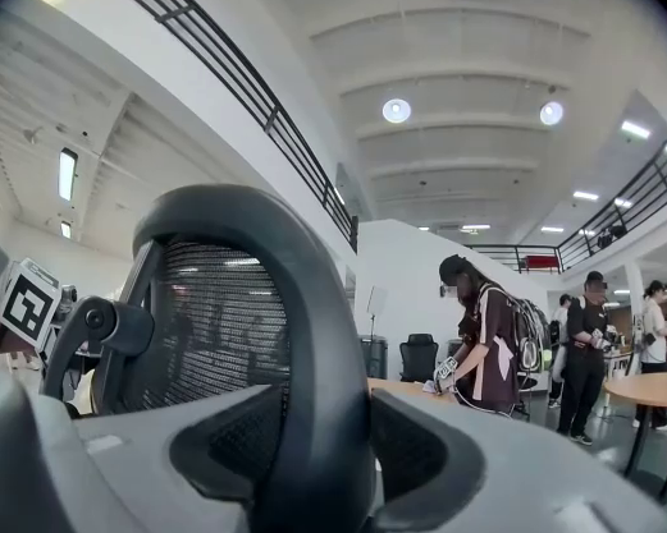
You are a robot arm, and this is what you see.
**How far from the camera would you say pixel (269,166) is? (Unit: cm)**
Roughly 160.1 cm.

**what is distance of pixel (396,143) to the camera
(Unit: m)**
It's about 4.597 m away.

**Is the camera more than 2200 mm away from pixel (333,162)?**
Yes

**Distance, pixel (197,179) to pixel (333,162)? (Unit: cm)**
roughly 276.0 cm

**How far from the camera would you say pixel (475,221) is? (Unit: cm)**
It's about 667.1 cm away.

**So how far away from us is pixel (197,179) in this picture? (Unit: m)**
I'd say 1.736 m.

